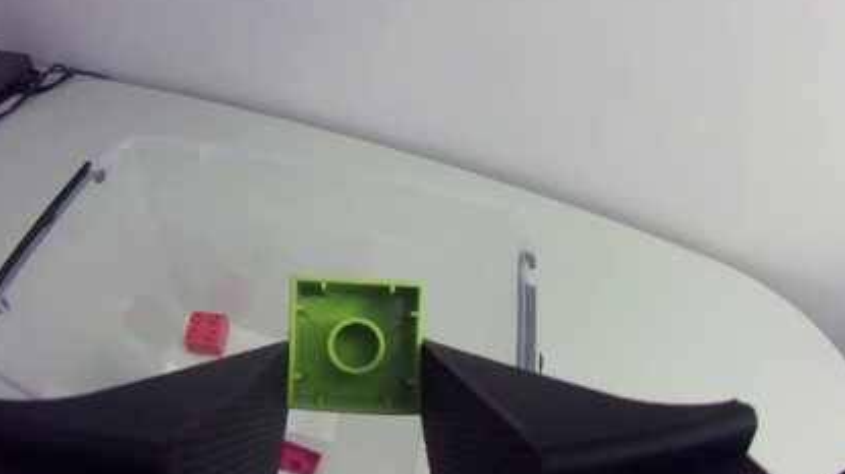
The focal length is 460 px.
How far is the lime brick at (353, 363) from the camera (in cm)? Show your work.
Actual span ≈ 3.0 cm
Opposite edges: (351, 411), (358, 279)
Apparent span = √((358 − 351)² + (411 − 279)²) = 132 px
Distance = focal length × actual span / apparent span = 460 × 3.0 / 132 = 10.5 cm
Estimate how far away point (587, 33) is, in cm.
40.6
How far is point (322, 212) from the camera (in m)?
0.296
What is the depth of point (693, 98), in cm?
39.6
